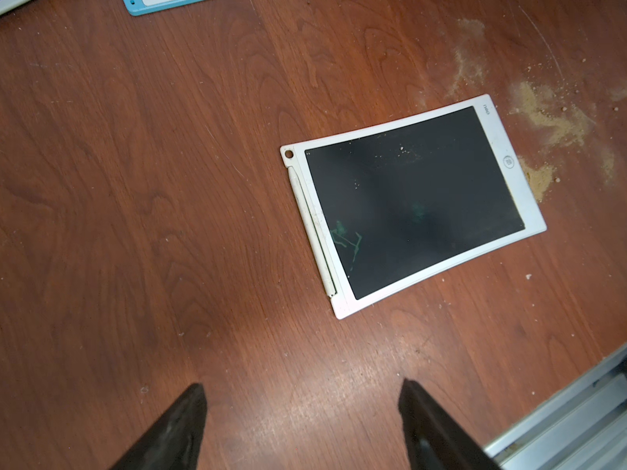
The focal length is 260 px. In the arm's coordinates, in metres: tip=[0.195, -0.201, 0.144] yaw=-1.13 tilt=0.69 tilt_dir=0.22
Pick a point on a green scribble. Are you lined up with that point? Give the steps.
Green scribble: pixel (338, 232)
Going straight down, the gripper lands at: (277, 339)
Error right in the picture ≈ 0.055 m
Error up in the picture ≈ 0.088 m
Picture right, in the arm's axes = (cos(yaw), sin(yaw)) = (cos(-1.13), sin(-1.13)) = (0.427, -0.904)
Picture up, in the arm's axes = (-sin(yaw), cos(yaw)) = (0.904, 0.427)
Move = error right × picture right + error up × picture up = 0.055 × (0.427, -0.904) + 0.088 × (0.904, 0.427) = (0.103, -0.012) m
Target = tip + move = (0.195, -0.201) + (0.103, -0.012) = (0.298, -0.213) m
Distance to move = √(0.103² + (-0.012)²) = 0.104 m
Lined up (within 0.02 m)? 0.104 ≥ 0.02, so no
